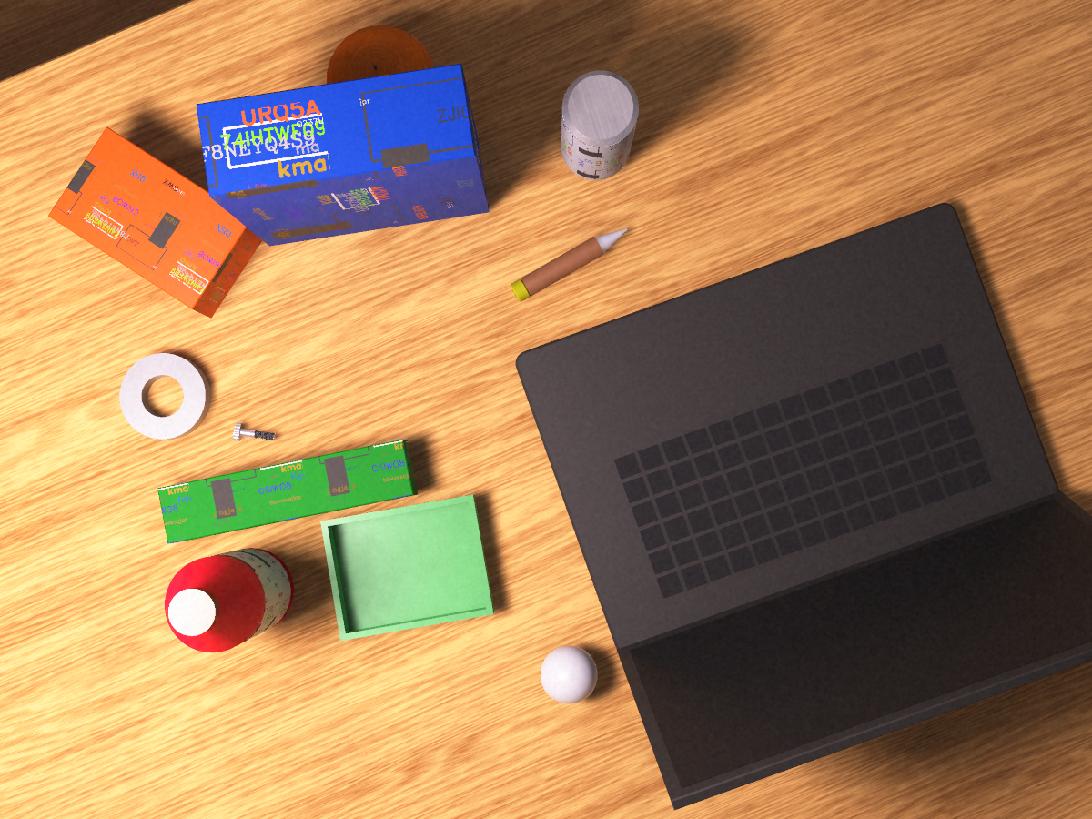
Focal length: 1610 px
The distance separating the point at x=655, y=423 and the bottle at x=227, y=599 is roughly 1.2 ft.
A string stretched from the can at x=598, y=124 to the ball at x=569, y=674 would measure 1.3 ft.
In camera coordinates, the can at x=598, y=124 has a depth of 3.6 ft.
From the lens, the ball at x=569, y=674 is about 3.9 ft away.
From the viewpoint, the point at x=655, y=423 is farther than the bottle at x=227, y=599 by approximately 0.5 ft.
